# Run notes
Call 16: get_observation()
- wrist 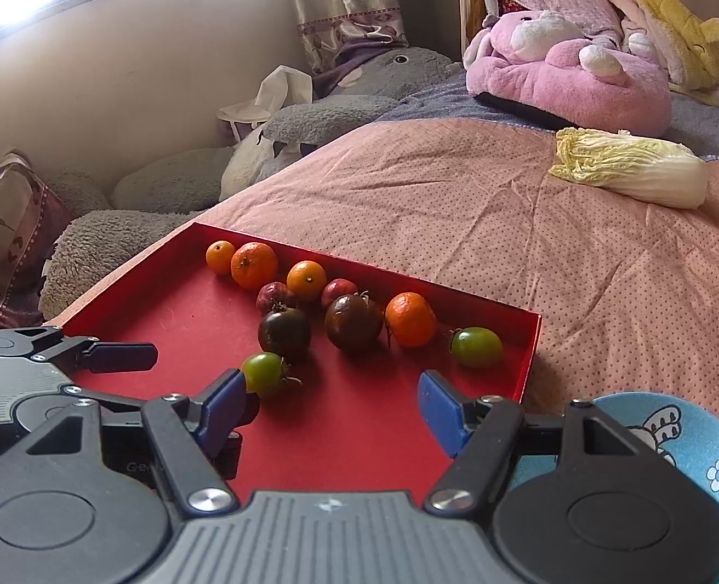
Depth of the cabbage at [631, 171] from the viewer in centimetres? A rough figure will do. 38 cm
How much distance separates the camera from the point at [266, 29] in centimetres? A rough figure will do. 129 cm
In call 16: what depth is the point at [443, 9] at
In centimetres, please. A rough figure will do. 155 cm
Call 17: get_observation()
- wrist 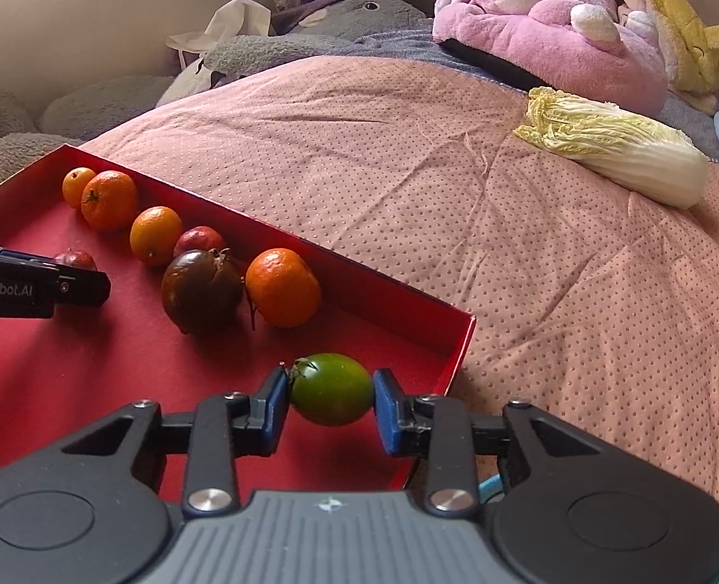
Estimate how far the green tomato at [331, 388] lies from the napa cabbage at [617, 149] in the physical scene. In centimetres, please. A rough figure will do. 36 cm
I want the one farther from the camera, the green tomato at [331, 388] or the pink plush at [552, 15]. the pink plush
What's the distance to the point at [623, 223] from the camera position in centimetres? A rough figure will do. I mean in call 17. 29 cm
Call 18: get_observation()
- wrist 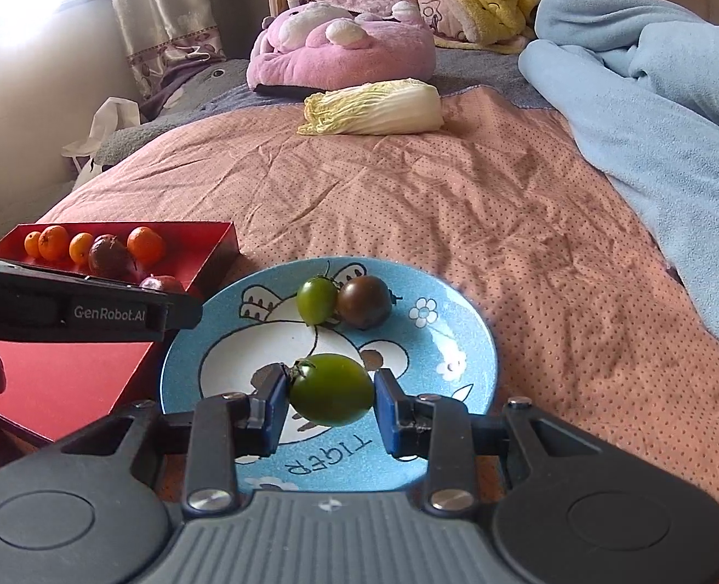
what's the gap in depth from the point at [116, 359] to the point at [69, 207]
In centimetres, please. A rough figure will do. 20 cm
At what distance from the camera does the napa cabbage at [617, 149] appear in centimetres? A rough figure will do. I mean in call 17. 32 cm
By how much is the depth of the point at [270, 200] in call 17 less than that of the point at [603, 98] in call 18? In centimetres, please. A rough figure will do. 11 cm
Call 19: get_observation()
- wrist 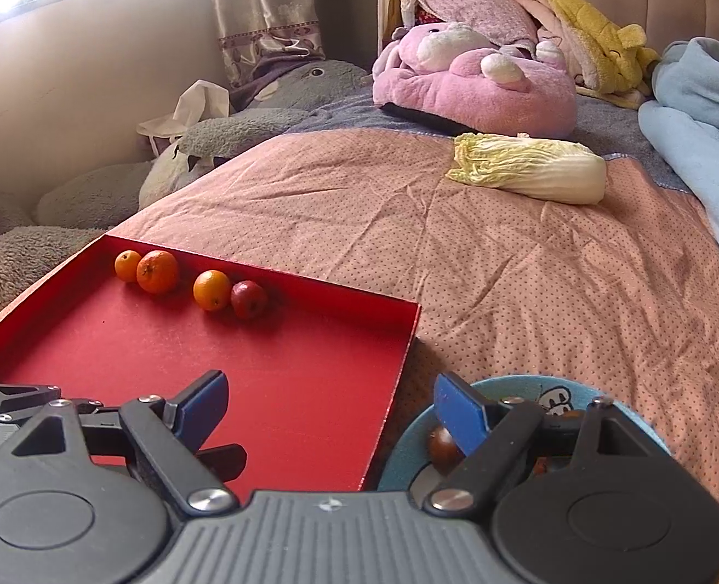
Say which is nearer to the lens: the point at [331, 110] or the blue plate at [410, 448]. the blue plate at [410, 448]
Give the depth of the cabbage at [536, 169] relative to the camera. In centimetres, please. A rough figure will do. 45 cm
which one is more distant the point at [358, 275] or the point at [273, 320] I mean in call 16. the point at [358, 275]
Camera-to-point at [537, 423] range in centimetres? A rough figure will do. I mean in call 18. 8 cm
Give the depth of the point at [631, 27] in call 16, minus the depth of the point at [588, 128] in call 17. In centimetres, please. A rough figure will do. 47 cm
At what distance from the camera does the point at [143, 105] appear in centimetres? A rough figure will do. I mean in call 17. 86 cm
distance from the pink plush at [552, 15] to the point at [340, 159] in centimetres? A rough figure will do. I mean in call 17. 38 cm
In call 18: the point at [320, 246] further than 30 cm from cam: yes
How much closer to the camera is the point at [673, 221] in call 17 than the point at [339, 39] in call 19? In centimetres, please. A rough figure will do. 136 cm
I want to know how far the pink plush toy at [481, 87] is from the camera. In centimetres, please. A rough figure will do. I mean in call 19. 54 cm
